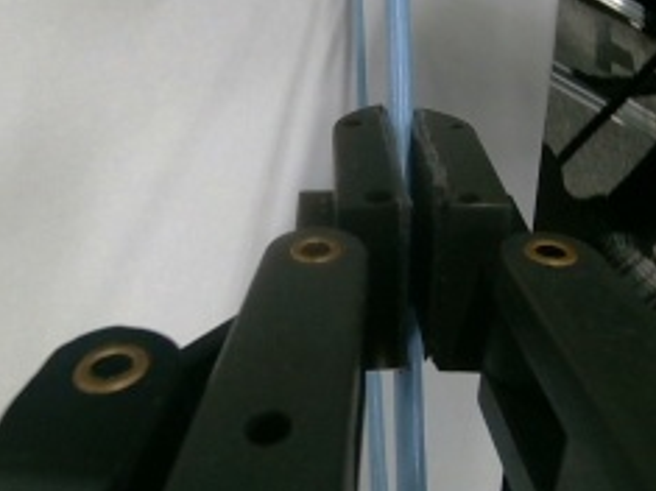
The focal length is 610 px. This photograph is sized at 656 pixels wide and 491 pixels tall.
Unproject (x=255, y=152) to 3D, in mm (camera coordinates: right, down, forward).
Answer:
(-28, -37, 240)

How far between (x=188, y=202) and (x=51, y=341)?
65 millimetres

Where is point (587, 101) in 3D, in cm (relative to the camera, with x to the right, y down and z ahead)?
(63.2, -34.9, 142.2)

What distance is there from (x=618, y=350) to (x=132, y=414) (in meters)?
0.049

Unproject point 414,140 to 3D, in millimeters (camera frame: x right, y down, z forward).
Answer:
(16, -20, 113)

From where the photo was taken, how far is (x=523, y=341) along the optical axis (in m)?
0.072

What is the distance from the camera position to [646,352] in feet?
0.200

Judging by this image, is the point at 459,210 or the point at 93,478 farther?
the point at 459,210

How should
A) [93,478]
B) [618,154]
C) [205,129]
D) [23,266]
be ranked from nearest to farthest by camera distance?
[93,478] < [23,266] < [205,129] < [618,154]

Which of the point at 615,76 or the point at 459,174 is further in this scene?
the point at 615,76

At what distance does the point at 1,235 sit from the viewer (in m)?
0.195

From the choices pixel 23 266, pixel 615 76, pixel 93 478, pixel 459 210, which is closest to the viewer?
pixel 93 478

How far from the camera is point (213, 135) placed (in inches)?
9.30

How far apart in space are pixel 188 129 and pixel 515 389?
18.2cm

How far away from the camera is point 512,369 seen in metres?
0.081

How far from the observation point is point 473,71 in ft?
1.004

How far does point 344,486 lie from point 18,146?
197mm

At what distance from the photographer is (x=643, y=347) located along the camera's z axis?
0.202 feet

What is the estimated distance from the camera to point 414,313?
0.099 metres

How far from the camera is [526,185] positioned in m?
0.286

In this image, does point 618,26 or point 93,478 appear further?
point 618,26

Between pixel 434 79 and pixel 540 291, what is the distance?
0.240 metres
